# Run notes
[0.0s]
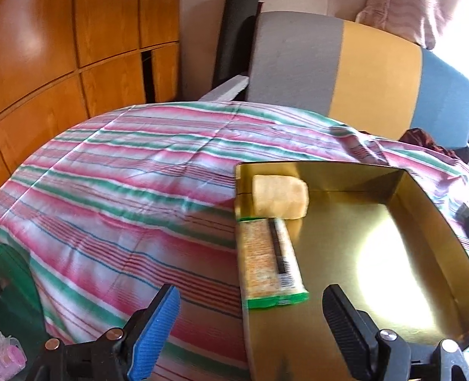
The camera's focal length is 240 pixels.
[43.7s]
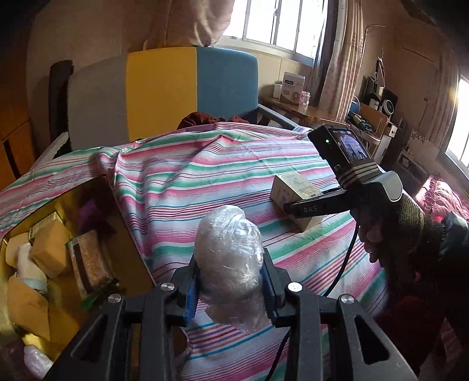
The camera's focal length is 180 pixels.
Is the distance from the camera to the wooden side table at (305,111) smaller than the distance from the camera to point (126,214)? No.
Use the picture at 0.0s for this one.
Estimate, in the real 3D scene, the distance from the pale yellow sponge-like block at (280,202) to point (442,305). 9.8 inches.
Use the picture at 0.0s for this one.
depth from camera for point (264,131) 18.7 inches.
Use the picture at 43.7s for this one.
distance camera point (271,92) 48.8 inches.
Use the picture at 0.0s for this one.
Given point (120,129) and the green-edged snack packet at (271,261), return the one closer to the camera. The green-edged snack packet at (271,261).
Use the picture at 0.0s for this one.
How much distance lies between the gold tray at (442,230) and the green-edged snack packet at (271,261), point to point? 9.4 inches.
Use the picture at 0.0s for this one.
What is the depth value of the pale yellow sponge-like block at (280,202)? 10.5 inches.
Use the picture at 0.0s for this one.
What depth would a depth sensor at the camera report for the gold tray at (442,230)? 8.4 inches.
